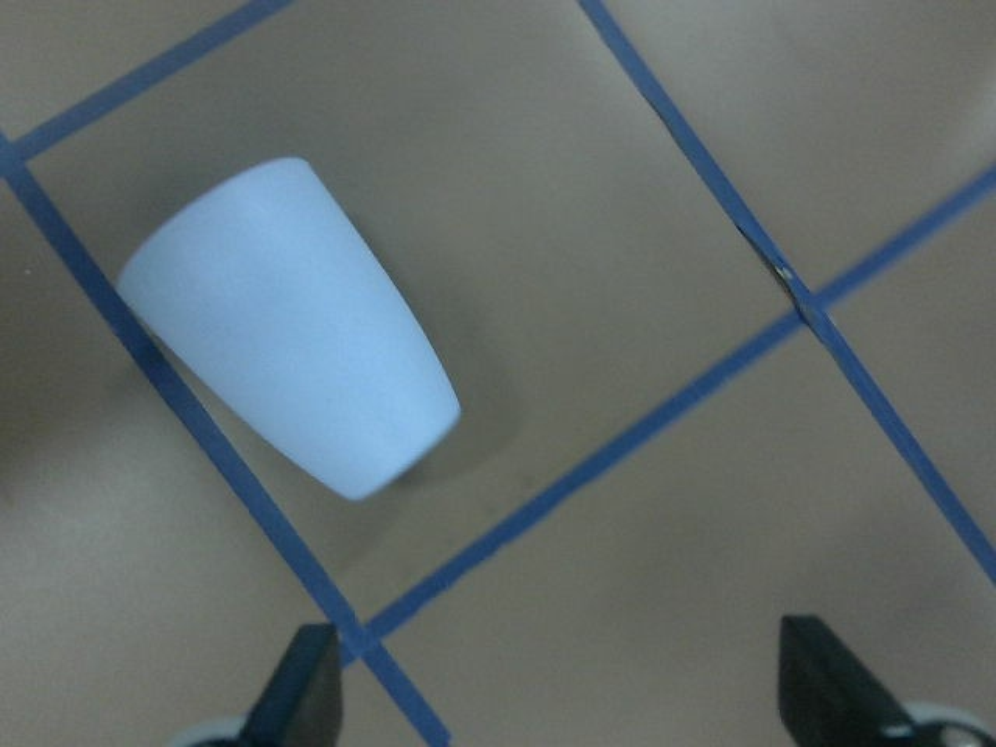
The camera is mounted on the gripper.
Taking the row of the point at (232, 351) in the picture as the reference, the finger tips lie below it.
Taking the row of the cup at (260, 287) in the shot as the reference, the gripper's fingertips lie below it.
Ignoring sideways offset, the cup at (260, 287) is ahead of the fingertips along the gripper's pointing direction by 7.1 cm.
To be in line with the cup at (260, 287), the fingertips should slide 8.7 cm left.
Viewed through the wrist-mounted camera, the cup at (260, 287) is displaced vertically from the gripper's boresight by 7.8 cm up.
